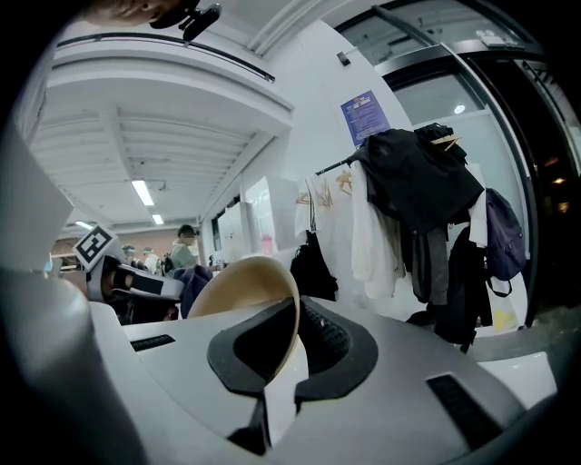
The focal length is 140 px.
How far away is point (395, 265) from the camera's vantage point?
65.8 centimetres

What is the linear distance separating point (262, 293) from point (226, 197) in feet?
11.59

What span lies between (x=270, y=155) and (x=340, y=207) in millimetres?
1186

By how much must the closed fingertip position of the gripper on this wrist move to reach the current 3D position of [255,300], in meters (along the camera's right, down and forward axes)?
(-0.037, 0.021, 0.029)

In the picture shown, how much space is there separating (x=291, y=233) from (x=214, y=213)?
13.469 ft

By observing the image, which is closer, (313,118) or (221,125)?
(313,118)

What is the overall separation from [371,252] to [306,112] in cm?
151.5

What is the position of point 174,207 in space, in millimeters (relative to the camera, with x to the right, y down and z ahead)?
(-3745, -740, 3366)

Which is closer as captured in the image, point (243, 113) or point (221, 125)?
point (243, 113)

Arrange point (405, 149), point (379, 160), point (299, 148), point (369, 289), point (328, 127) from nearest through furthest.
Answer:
point (405, 149) < point (379, 160) < point (369, 289) < point (328, 127) < point (299, 148)

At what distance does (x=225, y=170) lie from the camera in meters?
2.42

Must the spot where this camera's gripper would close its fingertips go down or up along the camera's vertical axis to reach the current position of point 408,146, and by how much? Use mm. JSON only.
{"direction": "up", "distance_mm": 406}

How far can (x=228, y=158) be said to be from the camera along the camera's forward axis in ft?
6.81

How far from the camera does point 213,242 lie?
4699 mm

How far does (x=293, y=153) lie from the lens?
53.22 inches

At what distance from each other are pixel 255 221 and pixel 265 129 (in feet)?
3.47

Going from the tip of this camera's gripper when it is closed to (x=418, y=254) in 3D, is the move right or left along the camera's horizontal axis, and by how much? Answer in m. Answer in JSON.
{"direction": "right", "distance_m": 0.520}

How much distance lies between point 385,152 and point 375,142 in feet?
0.34

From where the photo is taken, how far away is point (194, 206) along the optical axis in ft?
12.40

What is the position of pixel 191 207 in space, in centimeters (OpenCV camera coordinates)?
(-340.3, -77.7, 375.2)

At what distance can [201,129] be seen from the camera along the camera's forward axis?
4.272 ft

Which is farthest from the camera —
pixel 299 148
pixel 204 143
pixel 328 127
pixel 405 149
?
pixel 204 143

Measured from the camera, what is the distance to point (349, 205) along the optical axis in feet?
3.33

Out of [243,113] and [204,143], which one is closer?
[243,113]

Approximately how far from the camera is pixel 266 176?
111.3 cm

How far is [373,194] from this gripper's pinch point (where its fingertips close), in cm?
60.2

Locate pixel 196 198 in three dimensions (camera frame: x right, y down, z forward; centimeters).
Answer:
(-277.9, -92.1, 326.0)
